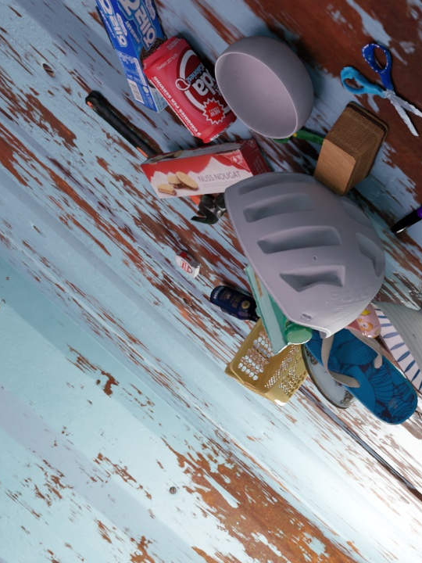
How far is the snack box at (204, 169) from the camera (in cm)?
119.4
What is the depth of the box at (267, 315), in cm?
134.6
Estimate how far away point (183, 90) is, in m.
0.996
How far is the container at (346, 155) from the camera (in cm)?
92.4
